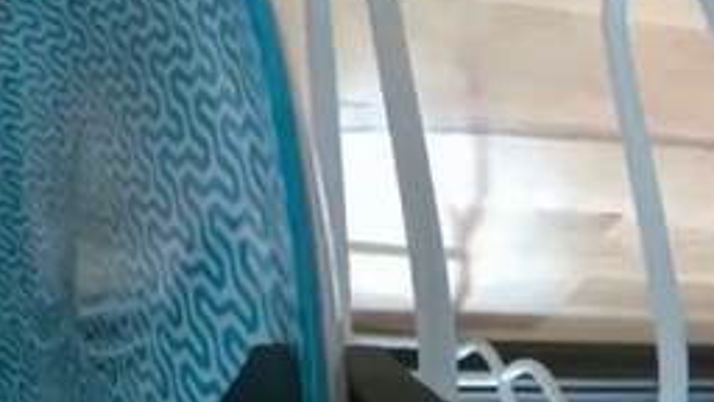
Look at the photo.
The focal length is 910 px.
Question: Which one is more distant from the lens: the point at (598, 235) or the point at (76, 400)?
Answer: The point at (598, 235)

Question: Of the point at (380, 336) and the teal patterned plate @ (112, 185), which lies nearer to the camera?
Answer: The teal patterned plate @ (112, 185)

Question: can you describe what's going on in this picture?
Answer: a plate with a teal squiggly pattern fills the left side, close to the camera, with dark gripper-like tips at its bottom edge. pale coated wires, like those of a dish rack, run up the middle and right. behind them is a light wooden surface with a bright shine on it.

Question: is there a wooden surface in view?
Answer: yes, there's a light wooden surface behind the wires.

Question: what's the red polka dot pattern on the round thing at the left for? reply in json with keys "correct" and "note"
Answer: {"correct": false, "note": "the pattern isn't red polka dots, it's teal squiggly lines, and it looks decorative"}

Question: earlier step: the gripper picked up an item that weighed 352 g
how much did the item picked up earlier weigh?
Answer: it weighed 352 g.

